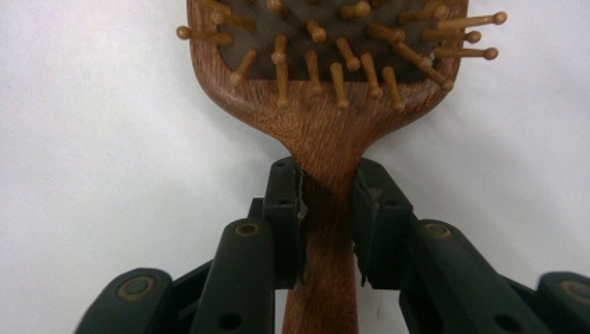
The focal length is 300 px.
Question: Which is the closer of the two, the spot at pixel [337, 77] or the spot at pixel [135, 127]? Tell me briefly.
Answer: I'd say the spot at pixel [337, 77].

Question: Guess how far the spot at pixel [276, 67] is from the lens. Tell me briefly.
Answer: Looks like 0.071 m.

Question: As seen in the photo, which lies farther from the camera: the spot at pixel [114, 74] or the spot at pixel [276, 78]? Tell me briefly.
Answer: The spot at pixel [114, 74] is the more distant one.

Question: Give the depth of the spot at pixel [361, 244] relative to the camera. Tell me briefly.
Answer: About 0.078 m from the camera.

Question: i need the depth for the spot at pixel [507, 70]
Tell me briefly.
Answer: Depth: 0.103 m.

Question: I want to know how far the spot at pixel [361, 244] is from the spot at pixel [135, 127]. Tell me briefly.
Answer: 0.080 m

